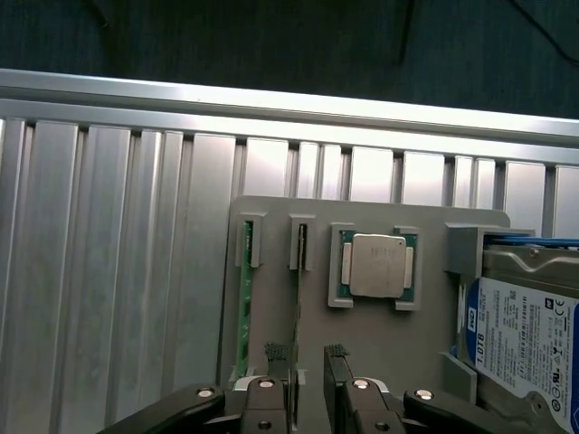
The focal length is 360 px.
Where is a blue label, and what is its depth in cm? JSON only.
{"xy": [471, 320], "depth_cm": 23.3}
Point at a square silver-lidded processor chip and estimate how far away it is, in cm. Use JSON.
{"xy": [378, 255], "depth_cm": 24.6}
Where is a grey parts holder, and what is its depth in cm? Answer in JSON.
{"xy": [394, 345], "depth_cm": 25.8}
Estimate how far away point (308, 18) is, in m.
1.136
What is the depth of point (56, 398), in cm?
25.8
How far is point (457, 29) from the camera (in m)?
1.160
